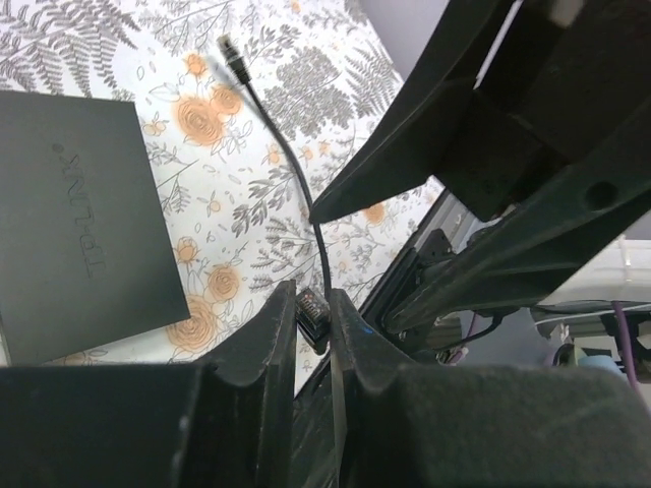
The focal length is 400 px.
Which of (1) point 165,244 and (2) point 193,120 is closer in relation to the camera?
(1) point 165,244

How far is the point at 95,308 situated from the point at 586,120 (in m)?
0.258

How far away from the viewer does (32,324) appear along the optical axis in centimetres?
21.1

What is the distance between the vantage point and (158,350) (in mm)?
274

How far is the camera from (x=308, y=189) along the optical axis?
404 mm

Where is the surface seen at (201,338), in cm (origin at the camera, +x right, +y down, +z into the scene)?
(-8.6, 6.7, 29.6)

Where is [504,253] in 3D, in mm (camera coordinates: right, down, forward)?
(63, 2, 135)

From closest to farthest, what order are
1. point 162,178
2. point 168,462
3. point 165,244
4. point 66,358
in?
point 168,462, point 66,358, point 165,244, point 162,178

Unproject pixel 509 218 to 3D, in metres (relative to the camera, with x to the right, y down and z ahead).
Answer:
(0.066, -0.010, 0.136)

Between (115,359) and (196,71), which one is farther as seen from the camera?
(196,71)

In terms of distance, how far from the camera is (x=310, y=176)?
0.417m

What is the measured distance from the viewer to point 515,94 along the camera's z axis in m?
0.163

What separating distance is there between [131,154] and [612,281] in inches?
16.46

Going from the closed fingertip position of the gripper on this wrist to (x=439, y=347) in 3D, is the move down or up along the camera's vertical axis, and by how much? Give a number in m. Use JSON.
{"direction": "down", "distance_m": 0.104}

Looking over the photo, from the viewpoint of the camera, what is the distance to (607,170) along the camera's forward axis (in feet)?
0.398

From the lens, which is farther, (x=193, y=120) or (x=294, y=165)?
(x=294, y=165)

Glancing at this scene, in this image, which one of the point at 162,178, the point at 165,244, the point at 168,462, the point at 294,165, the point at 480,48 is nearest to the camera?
the point at 168,462

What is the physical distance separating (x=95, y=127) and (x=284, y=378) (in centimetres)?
24.5

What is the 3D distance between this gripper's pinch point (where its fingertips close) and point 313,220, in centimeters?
3.9

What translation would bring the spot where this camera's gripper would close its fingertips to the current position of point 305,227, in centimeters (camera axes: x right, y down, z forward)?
(-1.0, -3.8, 24.4)

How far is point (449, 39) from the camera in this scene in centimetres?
15.1

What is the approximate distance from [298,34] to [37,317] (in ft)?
1.320

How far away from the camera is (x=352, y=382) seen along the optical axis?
0.062m

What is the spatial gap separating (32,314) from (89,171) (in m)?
0.093

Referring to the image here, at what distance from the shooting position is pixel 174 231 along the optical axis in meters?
0.303

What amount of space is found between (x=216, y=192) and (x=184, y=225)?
0.043 m

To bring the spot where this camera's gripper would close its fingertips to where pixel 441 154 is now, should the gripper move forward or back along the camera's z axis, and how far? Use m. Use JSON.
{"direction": "forward", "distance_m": 0.046}
